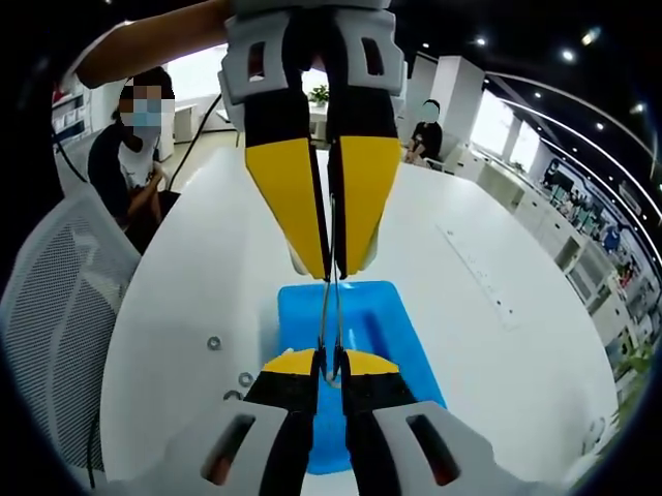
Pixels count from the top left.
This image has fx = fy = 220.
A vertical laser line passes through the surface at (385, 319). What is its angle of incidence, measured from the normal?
~80 deg
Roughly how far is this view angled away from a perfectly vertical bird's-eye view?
~50 deg
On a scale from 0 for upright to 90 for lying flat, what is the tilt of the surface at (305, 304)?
~3 deg
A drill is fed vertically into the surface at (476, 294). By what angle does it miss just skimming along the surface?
~90 deg
